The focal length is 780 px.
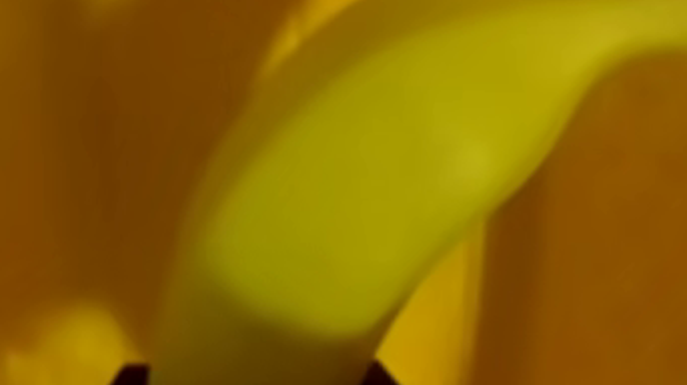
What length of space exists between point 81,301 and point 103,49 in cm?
6.5

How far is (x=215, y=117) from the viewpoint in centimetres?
18.9

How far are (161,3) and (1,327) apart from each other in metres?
0.091

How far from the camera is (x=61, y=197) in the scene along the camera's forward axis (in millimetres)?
184

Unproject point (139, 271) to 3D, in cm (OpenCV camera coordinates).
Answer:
(-5.2, 2.0, 19.4)

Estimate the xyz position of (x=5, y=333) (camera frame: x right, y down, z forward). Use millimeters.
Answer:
(-86, 36, 182)

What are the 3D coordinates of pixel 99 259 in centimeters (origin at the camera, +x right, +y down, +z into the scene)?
(-6.2, 1.7, 19.1)

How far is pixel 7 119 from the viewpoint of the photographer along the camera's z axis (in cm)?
17.7

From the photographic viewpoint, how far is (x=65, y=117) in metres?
0.181

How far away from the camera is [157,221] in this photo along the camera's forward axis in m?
0.192

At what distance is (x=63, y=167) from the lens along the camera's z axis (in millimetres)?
184

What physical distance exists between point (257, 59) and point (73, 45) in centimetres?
4.5

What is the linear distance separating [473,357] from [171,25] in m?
0.117

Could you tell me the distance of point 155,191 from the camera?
19.1cm

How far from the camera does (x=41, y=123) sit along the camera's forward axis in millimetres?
180

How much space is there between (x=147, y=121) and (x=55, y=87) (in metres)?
0.025

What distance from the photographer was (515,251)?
0.640ft
